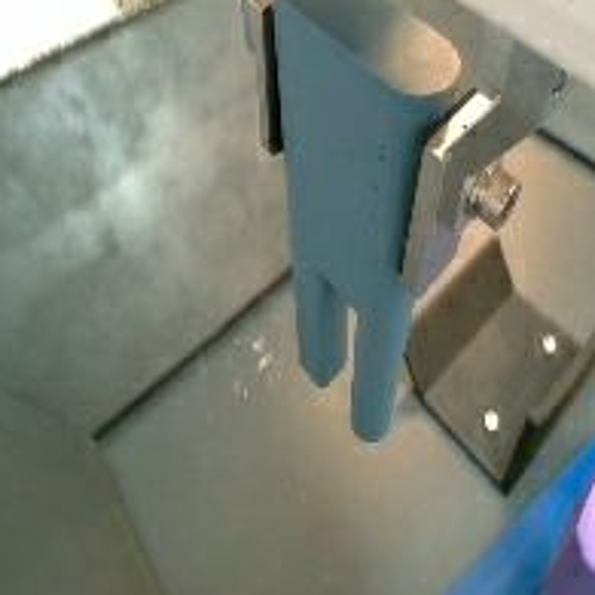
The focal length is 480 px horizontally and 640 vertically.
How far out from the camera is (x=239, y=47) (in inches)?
16.90

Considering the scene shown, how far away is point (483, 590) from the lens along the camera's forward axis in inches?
9.87

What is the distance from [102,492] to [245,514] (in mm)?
99

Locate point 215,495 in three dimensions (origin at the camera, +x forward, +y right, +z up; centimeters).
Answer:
(34.5, -5.8, -10.6)

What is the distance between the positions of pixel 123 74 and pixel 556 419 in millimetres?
389

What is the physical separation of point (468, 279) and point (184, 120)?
10.07 inches

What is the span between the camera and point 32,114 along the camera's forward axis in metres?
0.366

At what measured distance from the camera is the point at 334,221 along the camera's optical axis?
0.534ft

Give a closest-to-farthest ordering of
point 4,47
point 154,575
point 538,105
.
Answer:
point 538,105 < point 154,575 < point 4,47

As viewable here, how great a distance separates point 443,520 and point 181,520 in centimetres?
18.1

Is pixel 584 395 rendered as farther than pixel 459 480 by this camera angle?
Yes

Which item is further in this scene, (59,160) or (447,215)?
(59,160)

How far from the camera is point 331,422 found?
366 millimetres

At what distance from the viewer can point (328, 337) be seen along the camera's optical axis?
220 mm

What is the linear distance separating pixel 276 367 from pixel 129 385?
0.115m

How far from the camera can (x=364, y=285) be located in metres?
0.171

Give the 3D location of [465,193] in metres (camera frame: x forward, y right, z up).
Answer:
(0.113, 0.040, 0.019)

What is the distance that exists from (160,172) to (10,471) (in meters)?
0.195

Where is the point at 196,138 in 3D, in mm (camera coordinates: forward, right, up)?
(410, -85, 102)

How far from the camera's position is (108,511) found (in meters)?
0.329

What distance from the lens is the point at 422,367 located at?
14.17 inches

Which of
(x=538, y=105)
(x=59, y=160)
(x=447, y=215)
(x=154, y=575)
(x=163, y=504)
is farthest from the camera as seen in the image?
(x=59, y=160)

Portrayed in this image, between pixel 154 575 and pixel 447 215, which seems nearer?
pixel 447 215
